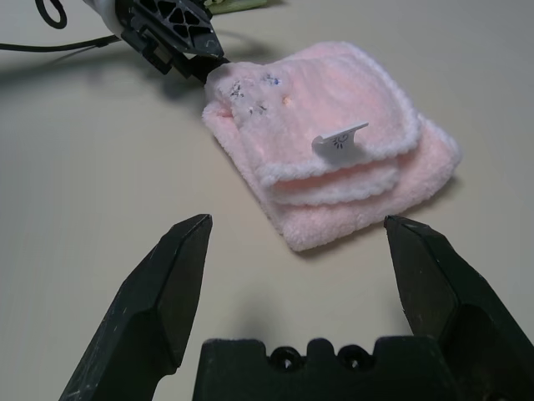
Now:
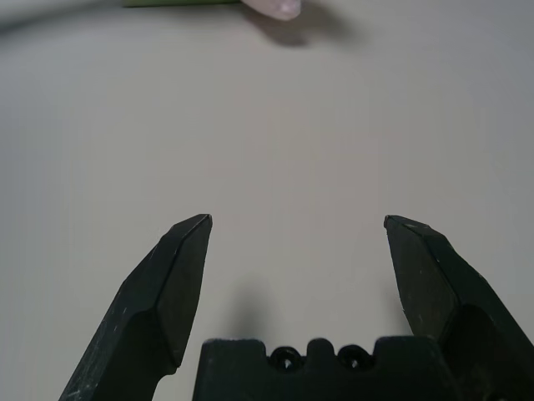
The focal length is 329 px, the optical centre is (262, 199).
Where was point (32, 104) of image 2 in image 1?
[57, 112]
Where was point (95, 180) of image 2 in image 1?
[120, 183]
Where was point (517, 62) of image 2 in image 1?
[516, 67]
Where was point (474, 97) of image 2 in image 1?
[475, 101]
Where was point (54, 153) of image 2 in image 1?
[80, 157]
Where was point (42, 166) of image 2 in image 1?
[70, 170]
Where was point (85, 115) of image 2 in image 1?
[107, 122]
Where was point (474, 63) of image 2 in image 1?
[474, 68]
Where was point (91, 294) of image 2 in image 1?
hidden
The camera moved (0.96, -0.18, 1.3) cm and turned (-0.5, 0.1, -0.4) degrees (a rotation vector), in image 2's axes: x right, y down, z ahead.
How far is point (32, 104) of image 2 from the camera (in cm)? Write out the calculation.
In image 1: (57, 112)
Lens distortion: small
Corrected for the turn = (57, 112) rotated by (0.5, -0.1, 0.4) degrees = (56, 107)
Parallax in x = 56 - 32 = 24 px
Pixels from centre = 56 - 262 = -206 px
Depth = (focal length * move right - pixels from centre * move ahead) / parallax = (329 * 0.96 - (-206) * 1.3) / 24 = (315.84 - (-267.8)) / 24 = 583.64 / 24 = 24.3 cm
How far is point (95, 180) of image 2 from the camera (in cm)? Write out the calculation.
In image 1: (120, 183)
Lens distortion: small
Corrected for the turn = (120, 183) rotated by (0.5, -0.1, 0.4) degrees = (119, 179)
Parallax in x = 119 - 95 = 24 px
Pixels from centre = 119 - 262 = -143 px
Depth = (focal length * move right - pixels from centre * move ahead) / parallax = (329 * 0.96 - (-143) * 1.3) / 24 = (315.84 - (-185.9)) / 24 = 501.74 / 24 = 20.9 cm
